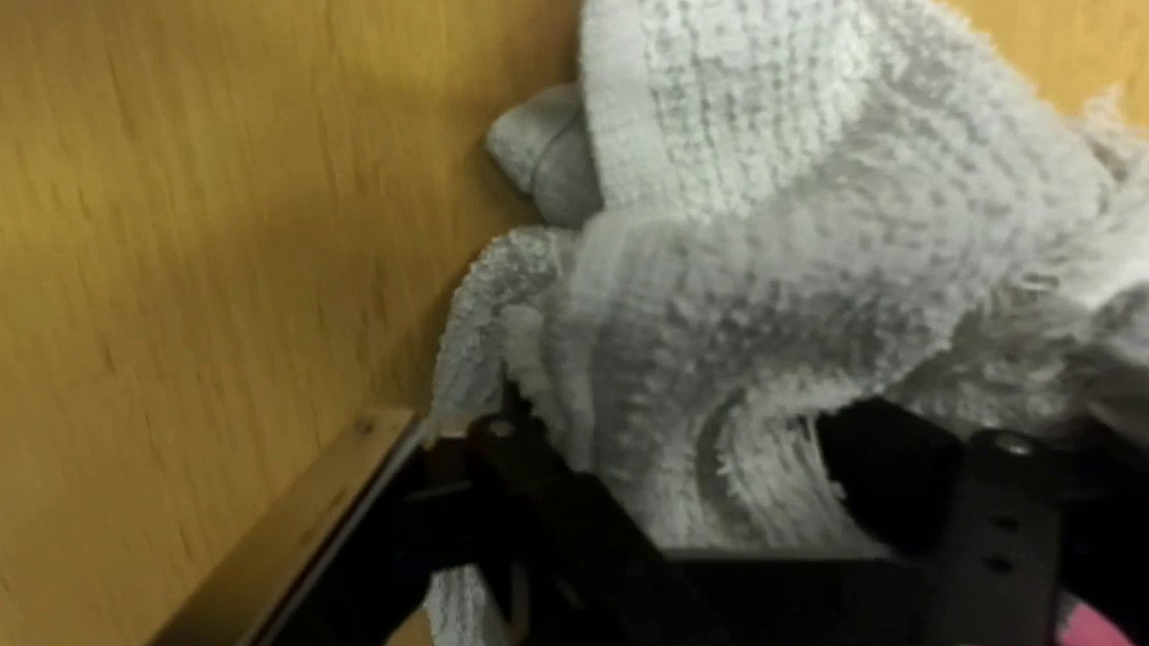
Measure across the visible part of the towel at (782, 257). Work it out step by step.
Actual span ≈ 11.4 cm
Endpoints: (524, 104), (1063, 424)
Apparent span = √((1063 − 524)² + (424 − 104)²) = 627 px
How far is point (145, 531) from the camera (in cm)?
22.9
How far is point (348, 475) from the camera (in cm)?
10.8
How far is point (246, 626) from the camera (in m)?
0.080
